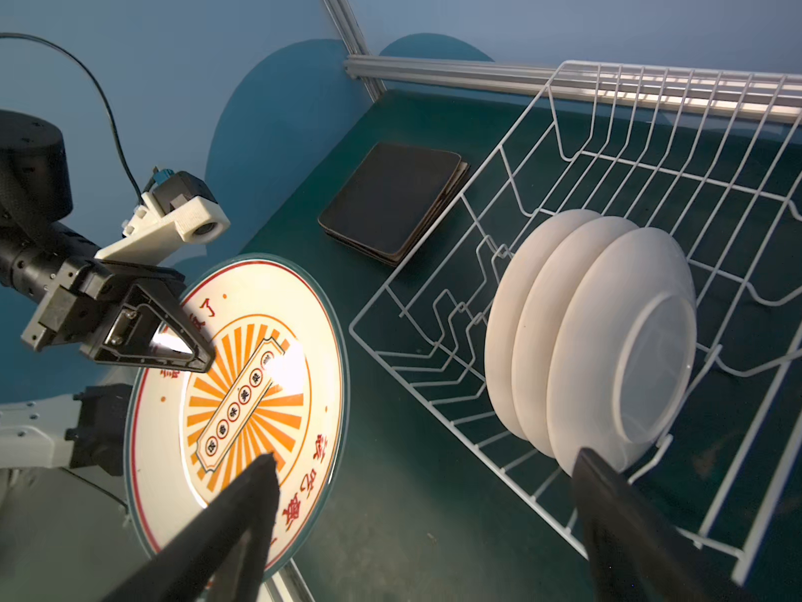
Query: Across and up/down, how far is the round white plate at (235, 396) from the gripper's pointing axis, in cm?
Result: left by 12.9; down by 9.5
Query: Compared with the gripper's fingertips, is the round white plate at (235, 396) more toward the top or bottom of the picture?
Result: top
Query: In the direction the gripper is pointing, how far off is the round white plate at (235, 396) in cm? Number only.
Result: 11.9
